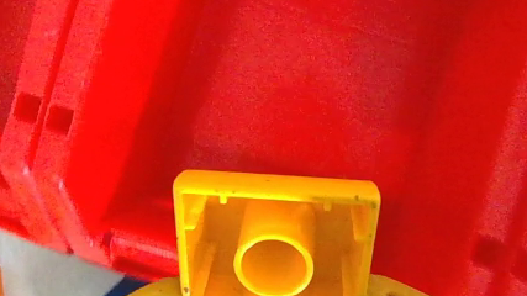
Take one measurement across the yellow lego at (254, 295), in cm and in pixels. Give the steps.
Actual span ~ 2.9 cm
Opposite edges: (183, 295), (364, 295)
Span in the image = 364 - 183 = 181 px
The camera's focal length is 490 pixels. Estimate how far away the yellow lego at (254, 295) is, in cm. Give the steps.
Depth = focal length * actual span / span in the image = 490 * 2.9 / 181 = 7.9 cm
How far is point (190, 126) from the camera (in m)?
0.199
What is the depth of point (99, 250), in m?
0.161
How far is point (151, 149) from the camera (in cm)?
18.6
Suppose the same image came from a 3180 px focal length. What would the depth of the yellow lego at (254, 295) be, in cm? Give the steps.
Depth = focal length * actual span / span in the image = 3180 * 2.9 / 181 = 51.0 cm
